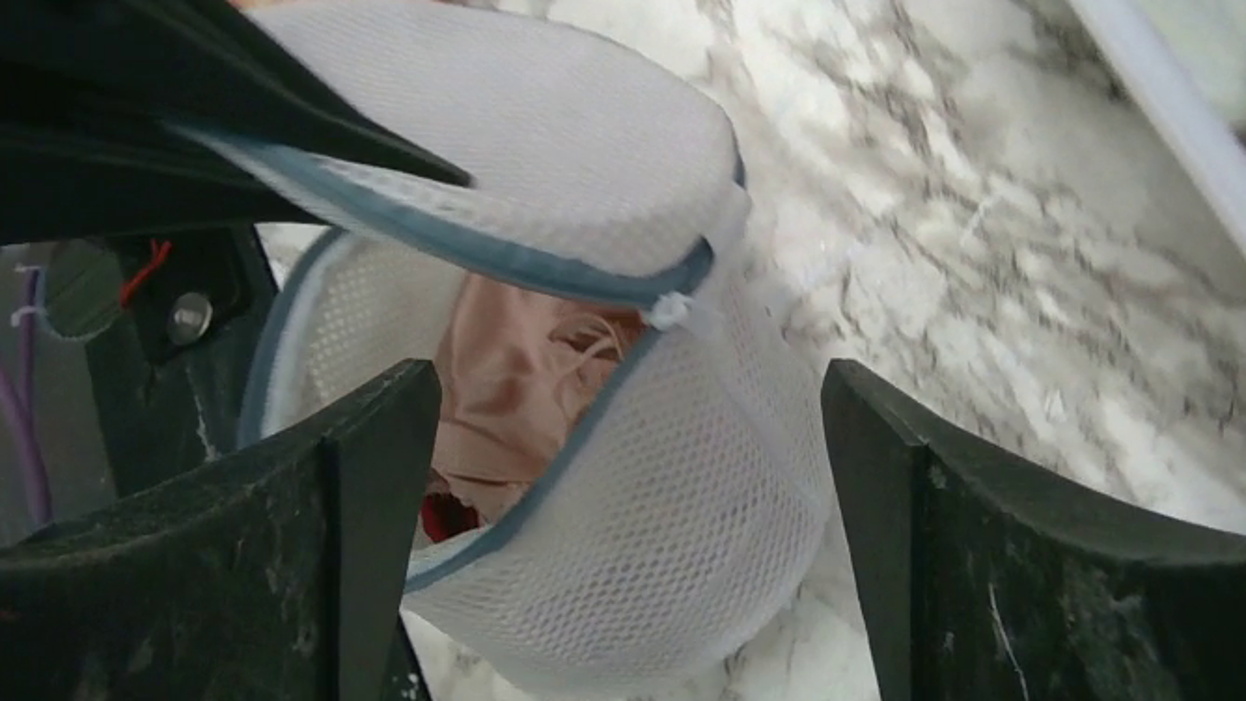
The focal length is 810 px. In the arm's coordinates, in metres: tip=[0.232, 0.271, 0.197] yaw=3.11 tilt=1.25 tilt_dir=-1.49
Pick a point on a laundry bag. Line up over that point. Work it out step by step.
Laundry bag: at (636, 567)
Going straight down, the gripper lands at: (724, 431)
Offset right in the picture ≈ -0.026 m
Offset up in the picture ≈ -0.034 m
Picture right, in the arm's axes = (cos(yaw), sin(yaw)) = (cos(3.11), sin(3.11)) = (-1.000, 0.032)
Picture up, in the arm's axes = (-sin(yaw), cos(yaw)) = (-0.032, -1.000)
Move = offset right * picture right + offset up * picture up = -0.026 * (-1.000, 0.032) + (-0.034) * (-0.032, -1.000) = (0.027, 0.033) m
Target = tip + move = (0.232, 0.271) + (0.027, 0.033) = (0.259, 0.304) m
Length of the move = sqrt(0.027^2 + 0.033^2) = 0.043 m
Lined up before moving (within 0.02 m)? 0.043 >= 0.02, so no
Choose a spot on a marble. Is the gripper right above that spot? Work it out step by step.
Marble: at (995, 254)
Going straight down, the gripper lands at: (724, 431)
Offset right in the picture ≈ 0.083 m
Offset up in the picture ≈ 0.081 m
Picture right, in the arm's axes = (cos(yaw), sin(yaw)) = (cos(3.11), sin(3.11)) = (-1.000, 0.032)
Picture up, in the arm's axes = (-sin(yaw), cos(yaw)) = (-0.032, -1.000)
Move = offset right * picture right + offset up * picture up = 0.083 * (-1.000, 0.032) + 0.081 * (-0.032, -1.000) = (-0.086, -0.078) m
Target = tip + move = (0.232, 0.271) + (-0.086, -0.078) = (0.146, 0.193) m
Length of the move = sqrt((-0.086)^2 + (-0.078)^2) = 0.116 m
Lined up (within 0.02 m)? 0.116 >= 0.02, so no
